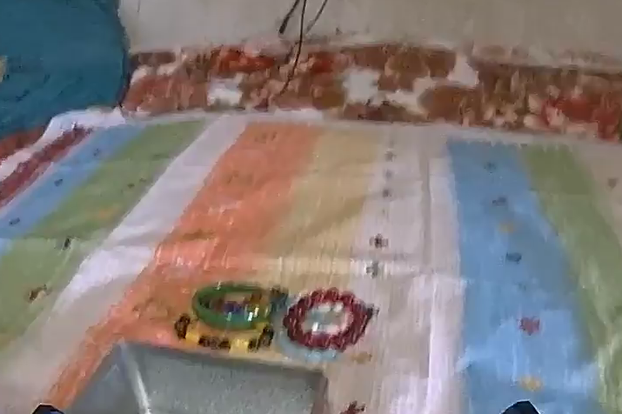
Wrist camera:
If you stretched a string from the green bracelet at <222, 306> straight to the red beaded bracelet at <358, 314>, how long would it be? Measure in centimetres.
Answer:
approx. 11.9 cm
